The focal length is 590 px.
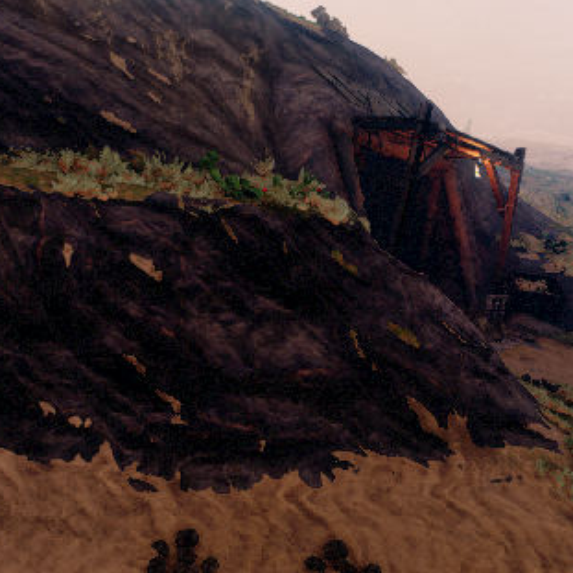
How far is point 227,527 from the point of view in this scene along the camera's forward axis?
175 inches

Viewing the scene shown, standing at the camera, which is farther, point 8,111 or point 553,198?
point 553,198

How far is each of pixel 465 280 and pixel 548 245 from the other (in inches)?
158

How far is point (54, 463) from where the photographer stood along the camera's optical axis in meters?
4.59

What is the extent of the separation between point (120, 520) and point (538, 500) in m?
3.92

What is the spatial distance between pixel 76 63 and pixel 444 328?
7350 mm

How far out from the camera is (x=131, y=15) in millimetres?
13044

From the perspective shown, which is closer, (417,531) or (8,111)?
(417,531)

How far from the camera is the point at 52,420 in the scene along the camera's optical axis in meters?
4.91

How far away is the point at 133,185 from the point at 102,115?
2982 millimetres

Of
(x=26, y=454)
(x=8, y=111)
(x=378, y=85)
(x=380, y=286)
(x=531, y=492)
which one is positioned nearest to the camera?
(x=26, y=454)

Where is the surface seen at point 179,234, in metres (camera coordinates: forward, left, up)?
(6.83, 1.12, 0.54)

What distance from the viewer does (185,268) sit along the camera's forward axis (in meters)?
6.60

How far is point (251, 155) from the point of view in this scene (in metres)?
12.1

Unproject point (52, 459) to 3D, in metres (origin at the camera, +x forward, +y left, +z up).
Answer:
(4.61, 1.71, -1.32)

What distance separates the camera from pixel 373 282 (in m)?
7.73

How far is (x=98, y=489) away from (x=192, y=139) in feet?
23.9

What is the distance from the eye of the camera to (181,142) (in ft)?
33.8

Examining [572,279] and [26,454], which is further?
[572,279]

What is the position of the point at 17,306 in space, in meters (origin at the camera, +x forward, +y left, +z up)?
(5.59, 2.30, -0.21)

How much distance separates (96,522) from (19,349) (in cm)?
180

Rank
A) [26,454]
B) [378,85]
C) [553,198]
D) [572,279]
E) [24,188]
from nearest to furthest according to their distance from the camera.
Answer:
1. [26,454]
2. [24,188]
3. [572,279]
4. [378,85]
5. [553,198]

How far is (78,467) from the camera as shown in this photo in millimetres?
4640
